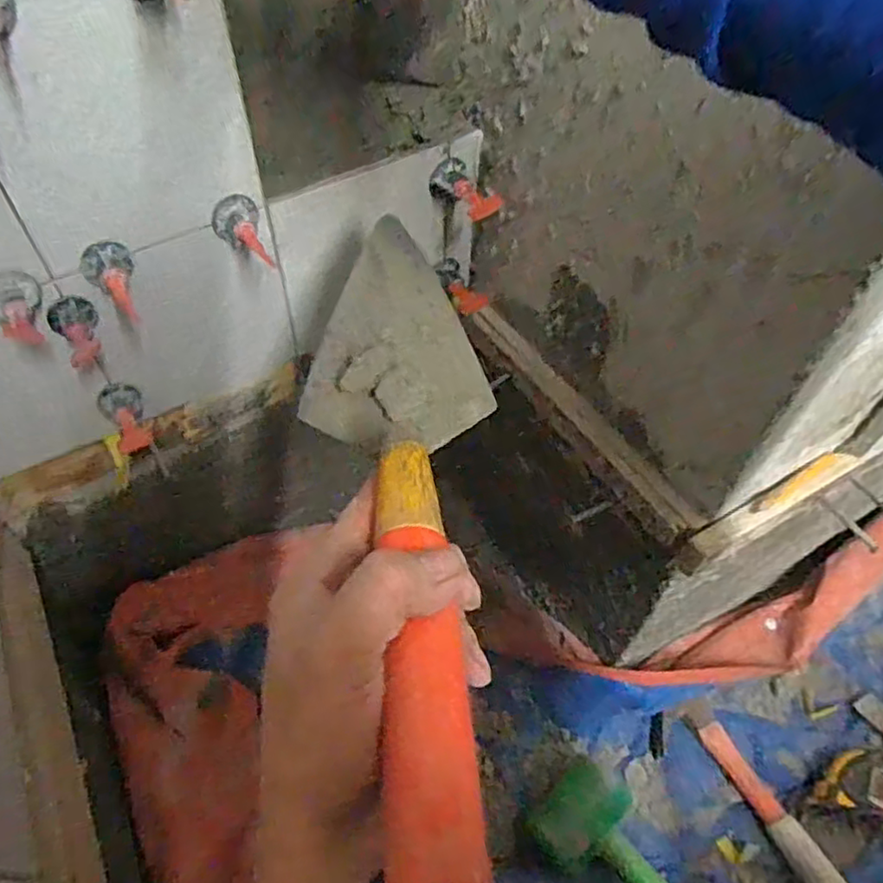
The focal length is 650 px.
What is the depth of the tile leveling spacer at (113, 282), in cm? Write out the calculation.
Edges: (80, 256), (137, 316)
Actual span: about 5.4 cm
Apparent span = sqrt((137 - 80)^2 + (316 - 256)^2) = 83 px
Distance from the camera = focal length * actual span / apparent span = 650 * 5.4 / 83 = 42.3 cm
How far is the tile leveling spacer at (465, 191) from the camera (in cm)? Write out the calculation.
Edges: (434, 168), (496, 214)
Actual span: about 6.0 cm
Apparent span = sqrt((496 - 434)^2 + (214 - 168)^2) = 77 px
Distance from the camera = focal length * actual span / apparent span = 650 * 6.0 / 77 = 50.6 cm
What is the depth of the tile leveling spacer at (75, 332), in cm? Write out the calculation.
Edges: (60, 297), (99, 364)
Actual span: about 5.2 cm
Apparent span = sqrt((99 - 60)^2 + (364 - 297)^2) = 78 px
Distance from the camera = focal length * actual span / apparent span = 650 * 5.2 / 78 = 43.3 cm
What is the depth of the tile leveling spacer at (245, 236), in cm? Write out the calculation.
Edges: (246, 194), (267, 266)
Actual span: about 5.0 cm
Apparent span = sqrt((267 - 246)^2 + (266 - 194)^2) = 75 px
Distance from the camera = focal length * actual span / apparent span = 650 * 5.0 / 75 = 43.3 cm
